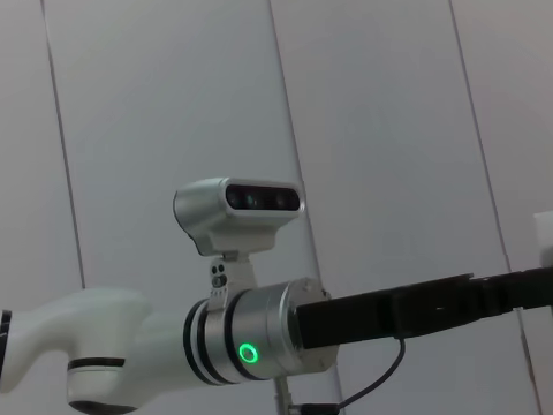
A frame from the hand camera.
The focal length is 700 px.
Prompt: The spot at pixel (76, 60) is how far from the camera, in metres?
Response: 0.968 m

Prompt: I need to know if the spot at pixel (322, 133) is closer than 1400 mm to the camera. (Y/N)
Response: Y

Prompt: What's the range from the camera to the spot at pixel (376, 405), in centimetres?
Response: 96.7 cm

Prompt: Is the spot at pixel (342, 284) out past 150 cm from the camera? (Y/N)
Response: N

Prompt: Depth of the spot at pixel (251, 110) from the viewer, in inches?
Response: 42.6 in

